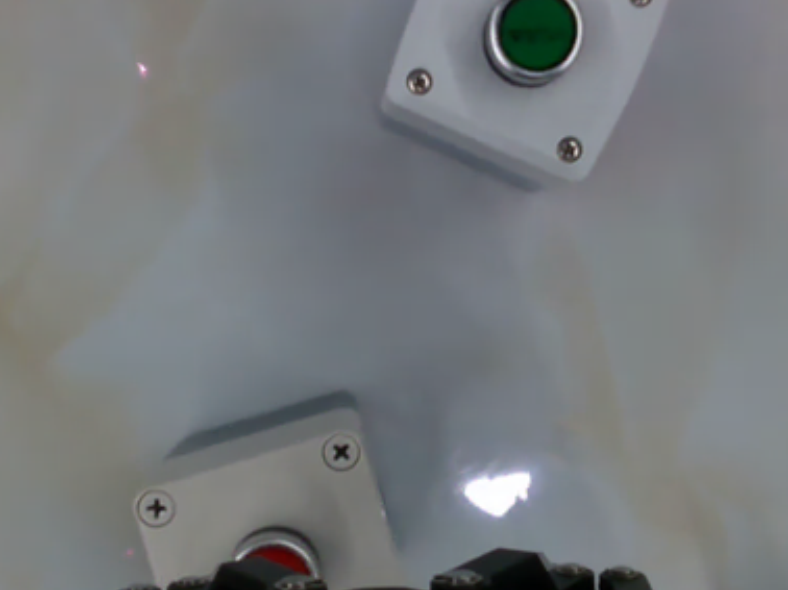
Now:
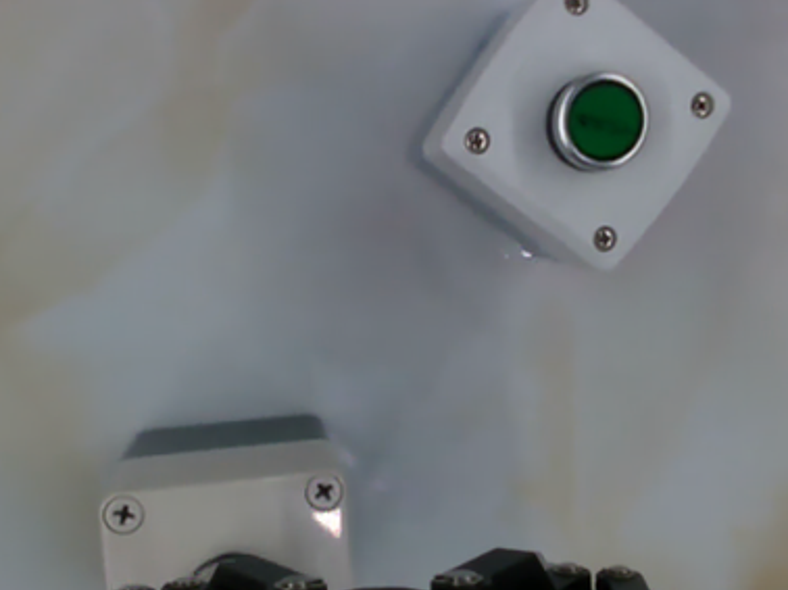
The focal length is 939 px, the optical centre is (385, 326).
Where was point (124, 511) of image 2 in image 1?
[156, 505]
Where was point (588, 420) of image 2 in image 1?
[620, 342]
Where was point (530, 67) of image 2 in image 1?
out of view
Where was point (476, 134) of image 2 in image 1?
[417, 75]
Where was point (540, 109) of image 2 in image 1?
[474, 36]
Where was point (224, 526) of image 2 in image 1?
[251, 503]
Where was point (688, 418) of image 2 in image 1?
[726, 319]
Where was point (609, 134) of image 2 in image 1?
[545, 42]
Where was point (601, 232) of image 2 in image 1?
[564, 143]
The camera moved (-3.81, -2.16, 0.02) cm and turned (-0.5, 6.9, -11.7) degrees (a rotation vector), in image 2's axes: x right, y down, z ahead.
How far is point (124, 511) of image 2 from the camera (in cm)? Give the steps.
Match in image 1: (156, 505)
Lens distortion: small
Without the rotation = (156, 505) rotated by (0.5, -6.9, 11.7) degrees = (1, 440)
Parallax in x = 1 - 124 = -123 px
Pixels from centre = 1 - 385 = -384 px
Depth = (focal length * move right - pixels from centre * move ahead) / parallax = (939 * (-3.81) - (-384) * 0.02) / (-123) = (-3577.59 - (-7.68)) / (-123) = -3569.91 / (-123) = 29.0 cm
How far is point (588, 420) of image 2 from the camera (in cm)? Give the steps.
Match in image 1: (620, 342)
Lens distortion: small
Without the rotation = (620, 342) rotated by (0.5, -6.9, 11.7) degrees = (496, 369)
Parallax in x = 496 - 588 = -92 px
Pixels from centre = 496 - 385 = 111 px
Depth = (focal length * move right - pixels from centre * move ahead) / parallax = (939 * (-3.81) - 111 * 0.02) / (-92) = (-3577.59 - 2.22) / (-92) = -3579.81 / (-92) = 38.9 cm
